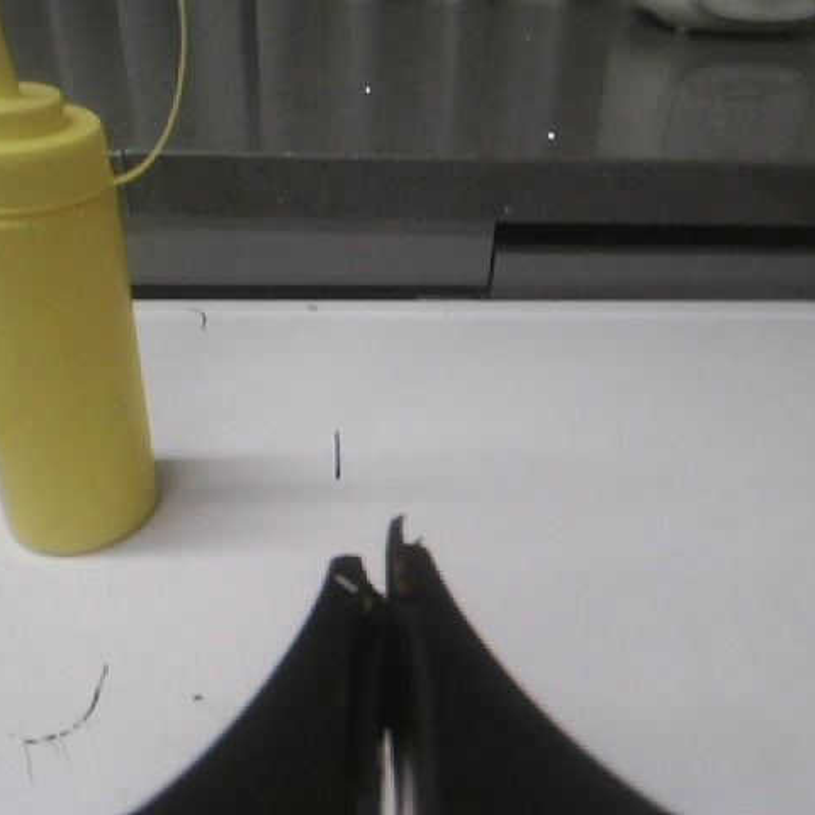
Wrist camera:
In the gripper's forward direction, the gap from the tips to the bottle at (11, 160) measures 6.7 inches.
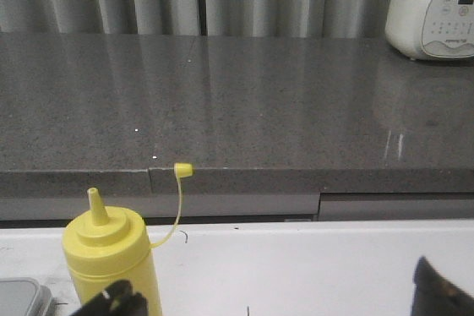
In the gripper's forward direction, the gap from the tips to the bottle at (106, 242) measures 6.8 inches.
